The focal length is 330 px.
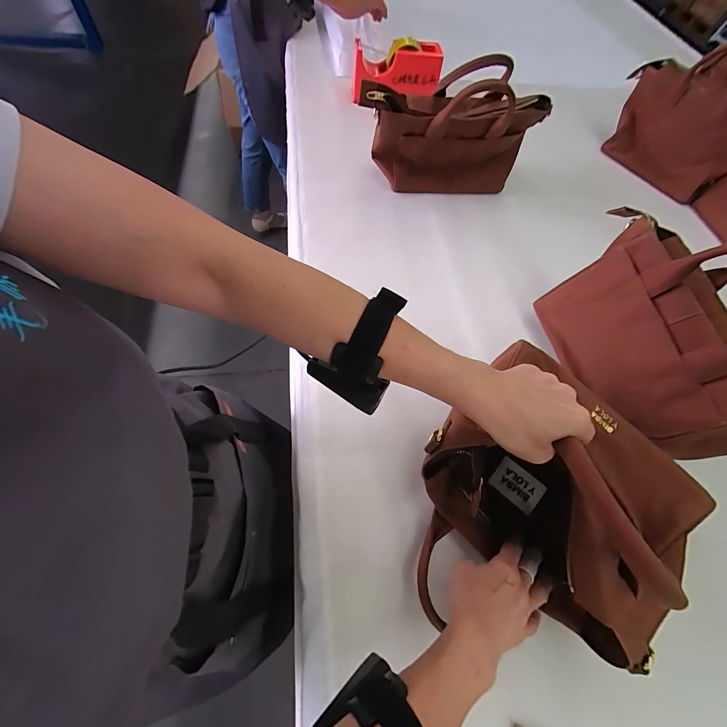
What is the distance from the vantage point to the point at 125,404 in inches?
7.46

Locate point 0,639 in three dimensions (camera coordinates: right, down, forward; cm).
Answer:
(-12.6, 9.6, 11.5)

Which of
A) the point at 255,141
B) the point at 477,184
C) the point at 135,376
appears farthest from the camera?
the point at 255,141

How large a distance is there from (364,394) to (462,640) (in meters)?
0.205

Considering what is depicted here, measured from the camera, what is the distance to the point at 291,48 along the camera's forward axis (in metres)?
0.959

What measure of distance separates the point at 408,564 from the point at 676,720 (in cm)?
32.5

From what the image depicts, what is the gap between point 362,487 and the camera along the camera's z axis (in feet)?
1.319

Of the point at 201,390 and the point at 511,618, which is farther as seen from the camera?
the point at 201,390

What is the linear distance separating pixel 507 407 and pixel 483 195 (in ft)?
2.061

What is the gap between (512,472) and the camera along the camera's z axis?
0.407 m

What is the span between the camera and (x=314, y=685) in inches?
12.43

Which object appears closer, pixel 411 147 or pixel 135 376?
pixel 135 376

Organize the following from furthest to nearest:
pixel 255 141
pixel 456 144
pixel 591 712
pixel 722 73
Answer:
pixel 255 141, pixel 722 73, pixel 456 144, pixel 591 712

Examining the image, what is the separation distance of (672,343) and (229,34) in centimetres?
140.3

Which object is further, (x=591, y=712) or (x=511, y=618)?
(x=591, y=712)

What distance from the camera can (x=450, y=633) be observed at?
26.3cm

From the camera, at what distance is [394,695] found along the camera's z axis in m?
0.218

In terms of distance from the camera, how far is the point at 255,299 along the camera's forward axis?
0.217m

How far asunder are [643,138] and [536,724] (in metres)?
1.140

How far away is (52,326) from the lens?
0.153m

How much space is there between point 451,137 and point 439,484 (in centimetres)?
59.2

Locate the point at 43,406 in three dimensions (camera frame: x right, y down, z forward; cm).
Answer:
(-14.1, 1.9, 14.5)

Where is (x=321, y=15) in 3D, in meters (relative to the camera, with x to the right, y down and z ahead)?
(-0.114, -0.943, 0.893)
